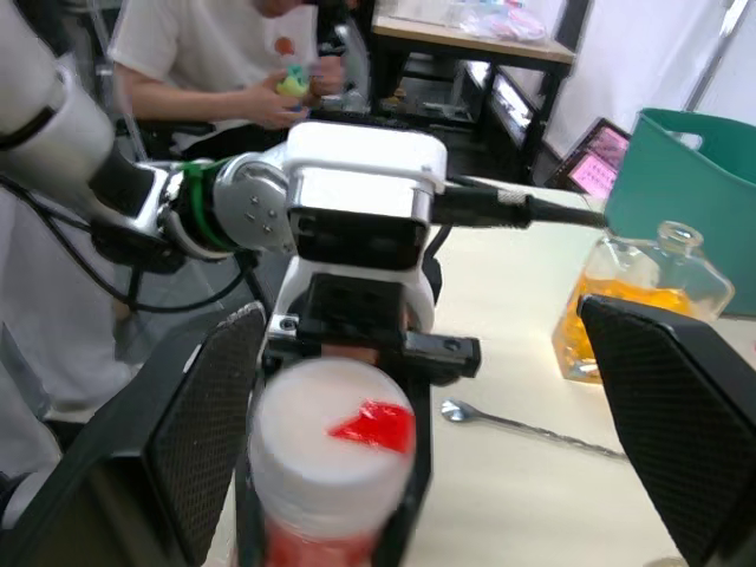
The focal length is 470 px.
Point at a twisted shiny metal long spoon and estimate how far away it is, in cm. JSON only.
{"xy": [455, 410], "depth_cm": 34.0}
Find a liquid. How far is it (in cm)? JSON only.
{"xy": [565, 333], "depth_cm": 37.7}
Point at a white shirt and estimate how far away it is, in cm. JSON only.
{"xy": [208, 46], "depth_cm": 98.1}
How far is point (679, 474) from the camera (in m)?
0.070
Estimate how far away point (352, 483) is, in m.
0.092
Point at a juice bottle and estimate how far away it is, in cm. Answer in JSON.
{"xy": [665, 272], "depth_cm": 35.1}
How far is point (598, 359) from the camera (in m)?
0.096
